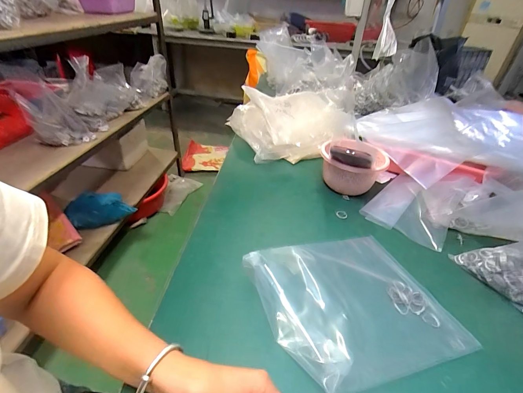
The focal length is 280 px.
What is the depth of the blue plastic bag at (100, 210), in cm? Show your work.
Edge pixels: (71, 223), (136, 207)
Actual size: about 28.9 cm
Size in the image = sqrt((136 - 71)^2 + (223 - 207)^2) = 67 px
Distance from the camera = focal length * actual size / size in the image = 280 * 28.9 / 67 = 120.8 cm
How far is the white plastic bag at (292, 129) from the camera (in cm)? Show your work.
Edge pixels: (226, 123), (356, 128)
Actual size: about 37.2 cm
Size in the image = sqrt((356 - 226)^2 + (128 - 123)^2) = 130 px
Distance from the camera = focal length * actual size / size in the image = 280 * 37.2 / 130 = 80.1 cm
